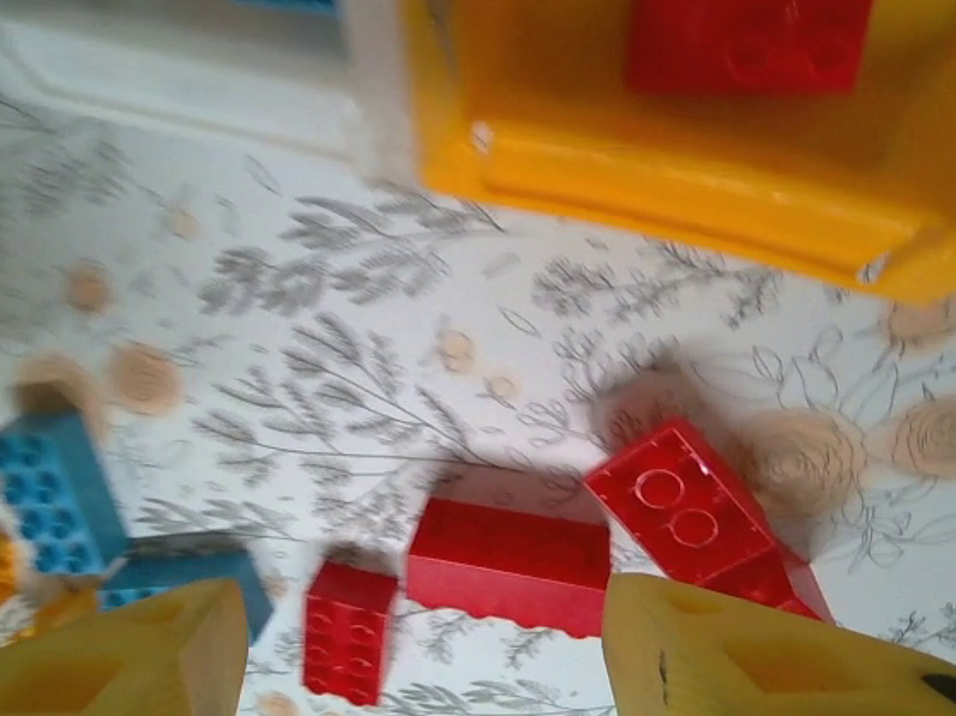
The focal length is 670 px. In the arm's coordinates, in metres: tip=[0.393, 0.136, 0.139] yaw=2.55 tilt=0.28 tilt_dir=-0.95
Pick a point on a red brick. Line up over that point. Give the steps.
Red brick: at (754, 11)
Going straight down, the gripper lands at: (523, 336)
Error right in the image ≈ 0.050 m
Error up in the image ≈ 0.084 m
Image right, in the arm's axes = (cos(yaw), sin(yaw)) = (cos(2.55), sin(2.55)) = (-0.830, 0.558)
Image up, in the arm's axes = (-sin(yaw), cos(yaw)) = (-0.558, -0.830)
Move = error right × image right + error up × image up = 0.050 × (-0.830, 0.558) + 0.084 × (-0.558, -0.830) = (-0.088, -0.042) m
Target = tip + move = (0.393, 0.136) + (-0.088, -0.042) = (0.305, 0.094) m
Distance to move = √((-0.088)² + (-0.042)²) = 0.098 m
Lined up before moving (within 0.02 m)? 0.098 ≥ 0.02, so no
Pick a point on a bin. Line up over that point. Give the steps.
Bin: at (669, 180)
Going straight down, the gripper lands at: (523, 336)
Error right in the image ≈ 0.034 m
Error up in the image ≈ 0.051 m
Image right, in the arm's axes = (cos(yaw), sin(yaw)) = (cos(2.55), sin(2.55)) = (-0.830, 0.558)
Image up, in the arm's axes = (-sin(yaw), cos(yaw)) = (-0.558, -0.830)
Move = error right × image right + error up × image up = 0.034 × (-0.830, 0.558) + 0.051 × (-0.558, -0.830) = (-0.057, -0.023) m
Target = tip + move = (0.393, 0.136) + (-0.057, -0.023) = (0.336, 0.113) m
Distance to move = √((-0.057)² + (-0.023)²) = 0.061 m
Lined up before moving (within 0.02 m)? 0.061 ≥ 0.02, so no
